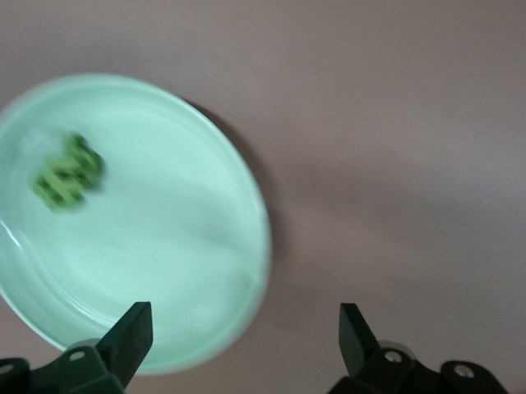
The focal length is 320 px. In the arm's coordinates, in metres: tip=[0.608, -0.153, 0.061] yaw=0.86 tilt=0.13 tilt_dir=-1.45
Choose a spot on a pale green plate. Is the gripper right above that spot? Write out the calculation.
Pale green plate: pixel (173, 234)
Spot straight below the gripper: (255, 286)
Offset right in the picture ≈ -0.061 m
Offset up in the picture ≈ 0.028 m
Picture right, in the arm's axes = (cos(yaw), sin(yaw)) = (cos(0.86), sin(0.86)) = (0.652, 0.758)
Picture up, in the arm's axes = (-sin(yaw), cos(yaw)) = (-0.758, 0.652)
Move = offset right × picture right + offset up × picture up = -0.061 × (0.652, 0.758) + 0.028 × (-0.758, 0.652) = (-0.061, -0.028) m
New position = tip + move = (0.608, -0.153) + (-0.061, -0.028) = (0.547, -0.181) m
Length of the move = √((-0.061)² + (-0.028)²) = 0.067 m
Lined up (within 0.02 m)? 0.067 ≥ 0.02, so no
